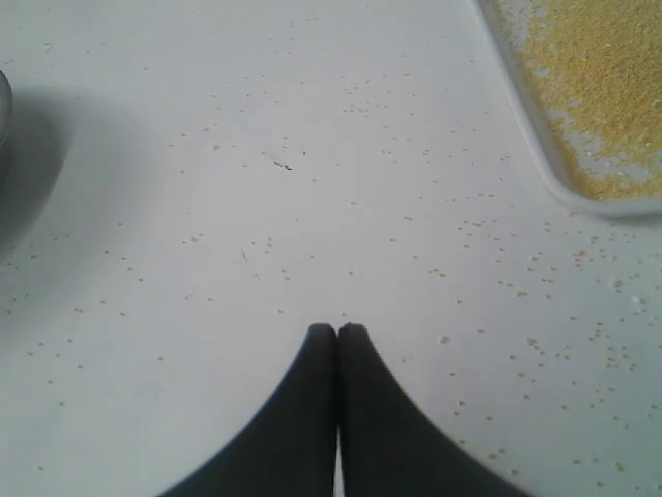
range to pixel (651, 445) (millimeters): 202
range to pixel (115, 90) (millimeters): 381
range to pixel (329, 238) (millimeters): 278
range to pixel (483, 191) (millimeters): 291
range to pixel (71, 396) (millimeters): 235
